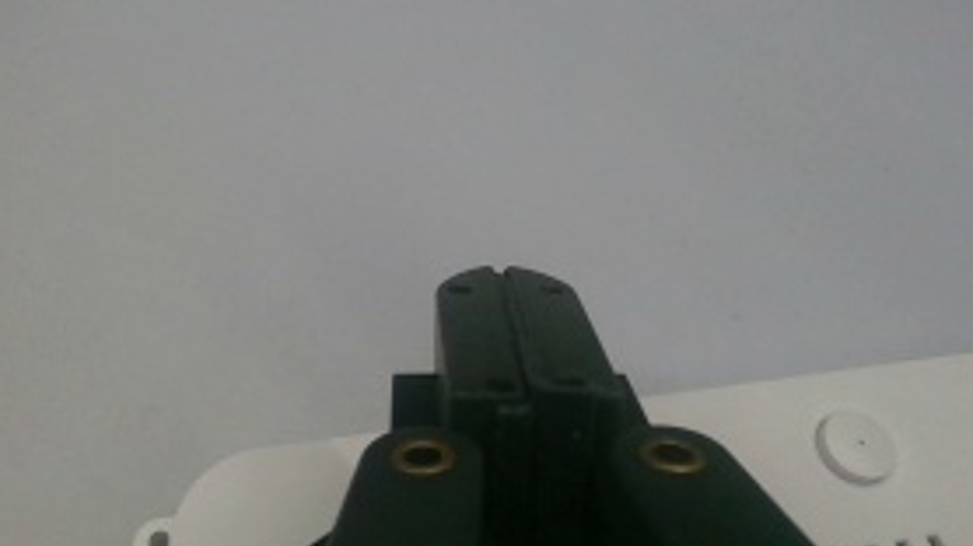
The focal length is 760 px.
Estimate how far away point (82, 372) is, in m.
0.180
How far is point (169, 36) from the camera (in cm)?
25.0
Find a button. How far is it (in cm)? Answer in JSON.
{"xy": [855, 449], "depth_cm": 14.5}
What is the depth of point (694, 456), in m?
0.068
